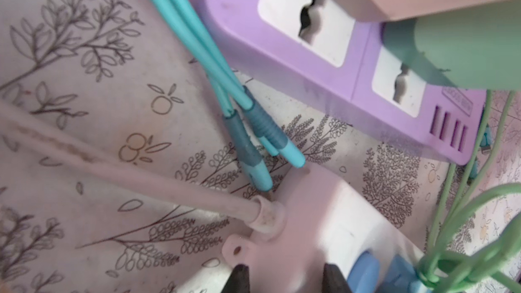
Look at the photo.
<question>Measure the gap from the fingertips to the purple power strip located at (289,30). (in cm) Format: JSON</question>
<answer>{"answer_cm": 7.6}</answer>
